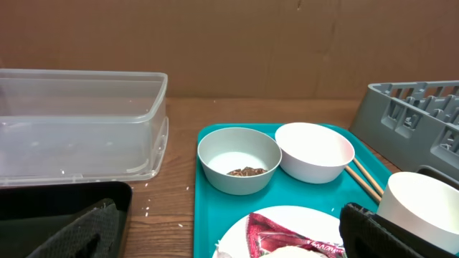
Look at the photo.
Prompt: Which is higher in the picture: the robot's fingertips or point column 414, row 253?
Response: In the picture, the robot's fingertips appear higher than point column 414, row 253.

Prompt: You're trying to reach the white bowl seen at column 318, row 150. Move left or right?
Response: For the white bowl seen at column 318, row 150, it's right.

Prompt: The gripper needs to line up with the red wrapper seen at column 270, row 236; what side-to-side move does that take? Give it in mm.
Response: 43 millimeters right.

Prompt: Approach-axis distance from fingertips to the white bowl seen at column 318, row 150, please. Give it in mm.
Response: Close to 275 millimeters.

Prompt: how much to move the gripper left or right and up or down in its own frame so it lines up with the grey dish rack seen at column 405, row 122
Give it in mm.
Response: It's 300 millimeters right and 90 millimeters down.

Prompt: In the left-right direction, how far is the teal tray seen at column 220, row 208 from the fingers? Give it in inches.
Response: I'd say 0.5 inches left.

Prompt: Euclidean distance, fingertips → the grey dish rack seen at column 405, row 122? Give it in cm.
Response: Around 42.7 centimeters, I'd say.

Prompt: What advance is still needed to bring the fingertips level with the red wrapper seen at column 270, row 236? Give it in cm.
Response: The red wrapper seen at column 270, row 236 is 10.0 centimeters ahead.

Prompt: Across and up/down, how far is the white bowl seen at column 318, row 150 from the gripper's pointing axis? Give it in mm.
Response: It's 152 millimeters right and 137 millimeters down in the gripper's frame.

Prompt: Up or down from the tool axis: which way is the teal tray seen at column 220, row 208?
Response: In the end effector's frame, pointing straight at the teal tray seen at column 220, row 208 requires the gripper to move down.

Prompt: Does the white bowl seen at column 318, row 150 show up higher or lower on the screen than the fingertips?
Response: In the photo, the white bowl seen at column 318, row 150 appears higher than the fingertips.

